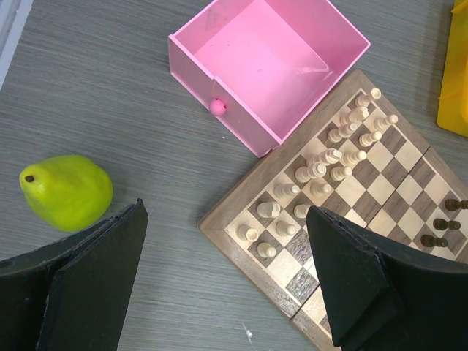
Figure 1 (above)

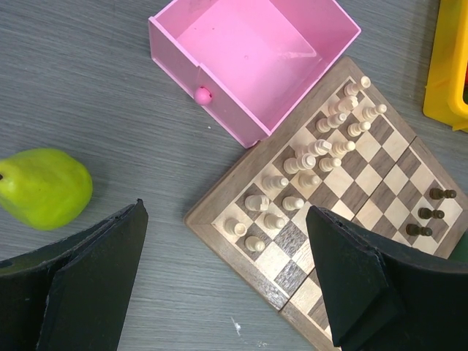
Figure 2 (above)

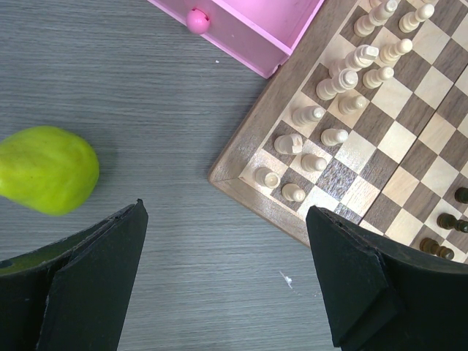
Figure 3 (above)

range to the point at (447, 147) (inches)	10.7
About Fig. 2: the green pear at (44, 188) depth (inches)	8.5
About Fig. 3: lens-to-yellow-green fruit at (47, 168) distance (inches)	7.7
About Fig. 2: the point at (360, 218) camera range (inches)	13.5
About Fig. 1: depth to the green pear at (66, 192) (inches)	9.1
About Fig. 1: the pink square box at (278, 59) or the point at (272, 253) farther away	pink square box at (278, 59)
